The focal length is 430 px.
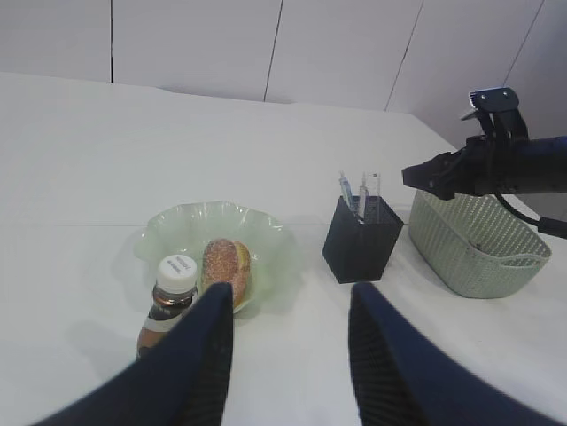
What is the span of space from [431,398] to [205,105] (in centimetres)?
112.4

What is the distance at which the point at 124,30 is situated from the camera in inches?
41.29

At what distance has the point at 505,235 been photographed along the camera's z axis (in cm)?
74.3

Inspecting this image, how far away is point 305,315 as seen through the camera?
0.572 m

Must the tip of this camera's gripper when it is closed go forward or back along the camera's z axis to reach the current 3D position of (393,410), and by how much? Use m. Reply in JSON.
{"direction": "back", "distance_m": 0.042}

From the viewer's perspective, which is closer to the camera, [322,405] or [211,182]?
[322,405]

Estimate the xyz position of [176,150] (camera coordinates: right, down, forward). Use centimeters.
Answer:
(-22.1, -9.9, 89.3)

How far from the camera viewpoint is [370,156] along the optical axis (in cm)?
106.4

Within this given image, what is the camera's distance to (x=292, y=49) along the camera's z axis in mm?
1188

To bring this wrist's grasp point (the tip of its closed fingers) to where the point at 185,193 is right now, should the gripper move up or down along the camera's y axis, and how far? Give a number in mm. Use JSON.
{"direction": "up", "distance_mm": 42}

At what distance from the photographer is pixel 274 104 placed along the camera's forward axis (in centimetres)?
124.5

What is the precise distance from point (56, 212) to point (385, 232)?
483mm

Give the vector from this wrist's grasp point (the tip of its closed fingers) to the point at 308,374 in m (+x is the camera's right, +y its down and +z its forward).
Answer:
(0.025, 0.168, 0.376)

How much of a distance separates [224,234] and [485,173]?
1.192 ft

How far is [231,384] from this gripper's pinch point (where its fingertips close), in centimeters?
38.9

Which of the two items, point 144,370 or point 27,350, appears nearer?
point 144,370

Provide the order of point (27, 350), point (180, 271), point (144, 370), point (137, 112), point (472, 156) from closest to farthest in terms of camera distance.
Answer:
point (144, 370)
point (180, 271)
point (27, 350)
point (472, 156)
point (137, 112)

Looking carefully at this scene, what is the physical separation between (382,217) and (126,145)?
53.1cm

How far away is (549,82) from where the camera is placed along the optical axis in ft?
4.941

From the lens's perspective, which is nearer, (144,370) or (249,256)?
(144,370)

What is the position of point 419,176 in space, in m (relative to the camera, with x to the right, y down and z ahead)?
(0.187, -0.031, 0.603)

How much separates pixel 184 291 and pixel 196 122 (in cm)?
72.7

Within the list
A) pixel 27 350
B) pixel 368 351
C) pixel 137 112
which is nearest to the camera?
pixel 368 351

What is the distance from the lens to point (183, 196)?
2.478ft

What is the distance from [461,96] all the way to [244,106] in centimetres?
74.2

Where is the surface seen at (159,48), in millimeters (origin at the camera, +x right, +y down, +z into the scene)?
(-313, -375, 1095)

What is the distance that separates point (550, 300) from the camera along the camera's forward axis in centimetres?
71.1
